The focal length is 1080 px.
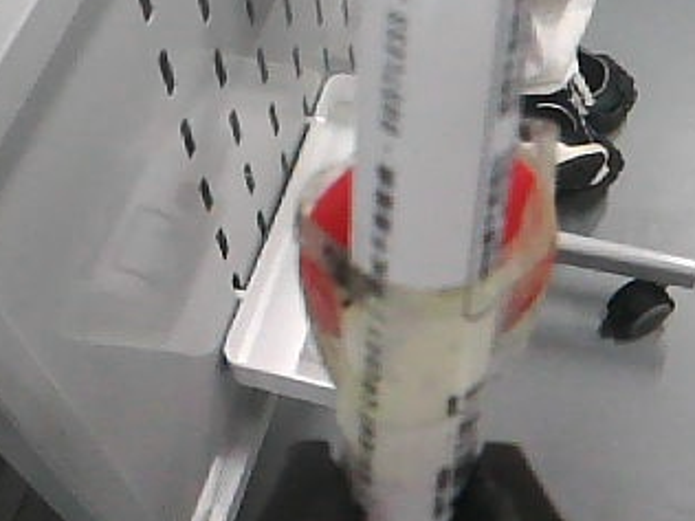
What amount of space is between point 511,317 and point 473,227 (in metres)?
0.018

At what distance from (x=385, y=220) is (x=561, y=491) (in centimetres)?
95.3

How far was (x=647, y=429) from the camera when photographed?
3.395 ft

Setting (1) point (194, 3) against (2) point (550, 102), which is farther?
(2) point (550, 102)

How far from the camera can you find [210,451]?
0.594m

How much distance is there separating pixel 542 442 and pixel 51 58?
790 millimetres

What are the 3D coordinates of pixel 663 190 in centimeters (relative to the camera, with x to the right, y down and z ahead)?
(34.8, -7.7, 117.7)

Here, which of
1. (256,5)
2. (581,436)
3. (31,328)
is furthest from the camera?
(581,436)

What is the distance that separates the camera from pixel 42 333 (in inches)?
14.25

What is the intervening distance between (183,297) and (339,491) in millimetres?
405

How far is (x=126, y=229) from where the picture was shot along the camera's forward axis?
0.417 meters

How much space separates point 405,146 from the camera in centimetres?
9.8

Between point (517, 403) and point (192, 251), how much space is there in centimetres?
62.2

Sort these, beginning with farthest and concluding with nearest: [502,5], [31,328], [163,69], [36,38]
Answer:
[163,69], [31,328], [36,38], [502,5]

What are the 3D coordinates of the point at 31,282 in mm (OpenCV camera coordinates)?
(-99, 7, 348)

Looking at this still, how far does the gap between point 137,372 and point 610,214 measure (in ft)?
2.628

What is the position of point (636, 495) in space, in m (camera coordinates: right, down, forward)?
(0.268, 0.217, 1.003)

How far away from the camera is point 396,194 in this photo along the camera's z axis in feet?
0.331

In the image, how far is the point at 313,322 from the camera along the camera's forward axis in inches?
4.89

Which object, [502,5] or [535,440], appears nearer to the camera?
[502,5]

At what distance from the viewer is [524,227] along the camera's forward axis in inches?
4.53

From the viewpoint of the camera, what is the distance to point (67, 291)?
1.236 ft

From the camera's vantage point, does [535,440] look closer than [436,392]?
No
